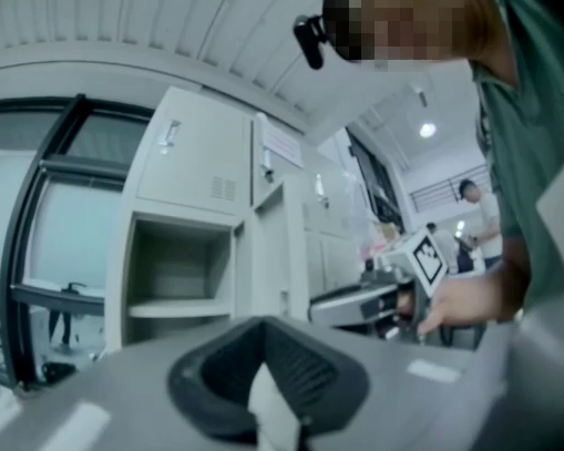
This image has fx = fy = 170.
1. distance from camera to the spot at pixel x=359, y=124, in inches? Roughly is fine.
151 inches.
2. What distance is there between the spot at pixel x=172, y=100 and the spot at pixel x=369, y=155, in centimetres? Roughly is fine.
557 centimetres.
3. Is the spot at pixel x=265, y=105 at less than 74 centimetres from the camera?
No.
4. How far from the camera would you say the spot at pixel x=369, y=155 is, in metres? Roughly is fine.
4.73 metres.
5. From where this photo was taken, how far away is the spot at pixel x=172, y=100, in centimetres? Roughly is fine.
39 centimetres.
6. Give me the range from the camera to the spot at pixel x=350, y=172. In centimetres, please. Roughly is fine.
219 centimetres.
